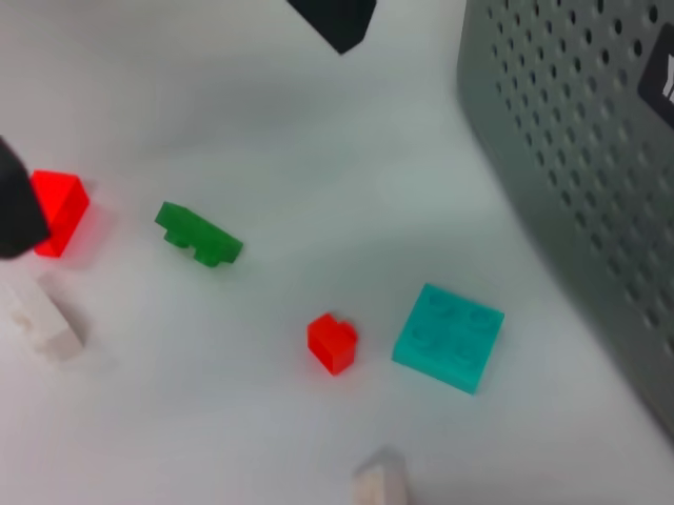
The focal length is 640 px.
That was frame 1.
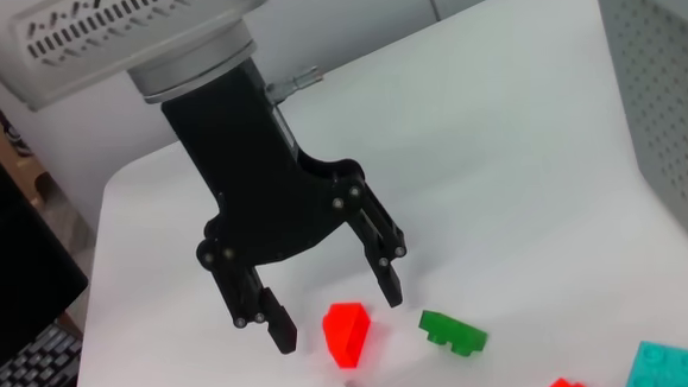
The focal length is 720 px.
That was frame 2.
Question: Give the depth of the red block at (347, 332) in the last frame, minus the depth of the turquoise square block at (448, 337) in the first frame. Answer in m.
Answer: 0.155 metres.

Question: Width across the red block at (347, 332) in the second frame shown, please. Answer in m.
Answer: 0.024 metres.

